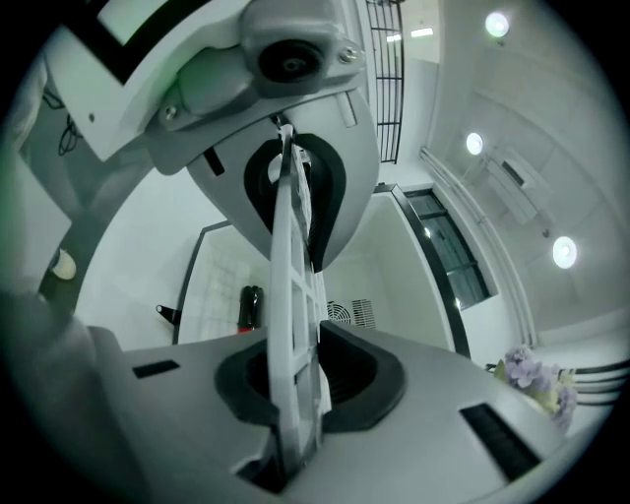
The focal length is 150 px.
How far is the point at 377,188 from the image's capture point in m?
0.259

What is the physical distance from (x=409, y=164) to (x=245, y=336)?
5642mm

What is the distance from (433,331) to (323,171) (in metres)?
0.223

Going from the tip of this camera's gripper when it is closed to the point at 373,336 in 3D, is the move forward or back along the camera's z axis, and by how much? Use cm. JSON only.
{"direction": "back", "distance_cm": 3.3}

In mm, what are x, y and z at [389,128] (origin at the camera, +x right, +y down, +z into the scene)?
(2043, -3319, 3158)

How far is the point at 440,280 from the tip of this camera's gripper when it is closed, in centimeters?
17.6

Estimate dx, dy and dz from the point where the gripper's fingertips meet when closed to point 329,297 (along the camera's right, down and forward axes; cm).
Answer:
(4.4, 7.3, 26.6)

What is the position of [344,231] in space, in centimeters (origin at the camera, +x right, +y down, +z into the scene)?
(1.8, -1.1, 9.1)

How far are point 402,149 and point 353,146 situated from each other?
539.2 centimetres

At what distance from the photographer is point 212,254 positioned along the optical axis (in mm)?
309

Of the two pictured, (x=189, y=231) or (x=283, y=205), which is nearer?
(x=283, y=205)

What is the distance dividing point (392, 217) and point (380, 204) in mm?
37

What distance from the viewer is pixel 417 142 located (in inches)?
134.82

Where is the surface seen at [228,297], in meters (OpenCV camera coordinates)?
(-0.216, 0.122, 0.333)

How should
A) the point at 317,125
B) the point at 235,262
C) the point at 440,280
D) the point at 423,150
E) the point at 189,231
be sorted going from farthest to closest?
1. the point at 423,150
2. the point at 235,262
3. the point at 189,231
4. the point at 440,280
5. the point at 317,125

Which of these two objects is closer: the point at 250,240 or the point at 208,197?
the point at 208,197

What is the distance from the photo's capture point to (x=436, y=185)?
11.036 feet

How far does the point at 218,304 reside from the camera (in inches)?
11.59

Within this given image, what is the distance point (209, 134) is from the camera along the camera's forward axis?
0.153ft

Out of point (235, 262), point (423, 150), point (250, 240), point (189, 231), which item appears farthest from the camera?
point (423, 150)

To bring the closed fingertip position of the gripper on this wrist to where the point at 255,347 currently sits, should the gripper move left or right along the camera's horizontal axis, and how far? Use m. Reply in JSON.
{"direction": "left", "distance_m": 0.021}

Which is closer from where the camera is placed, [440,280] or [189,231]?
[440,280]

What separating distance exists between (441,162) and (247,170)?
5646 millimetres

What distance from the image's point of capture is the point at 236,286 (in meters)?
0.370

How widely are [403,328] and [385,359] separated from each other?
0.271 metres

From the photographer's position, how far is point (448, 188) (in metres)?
3.165

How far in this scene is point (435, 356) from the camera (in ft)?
0.132
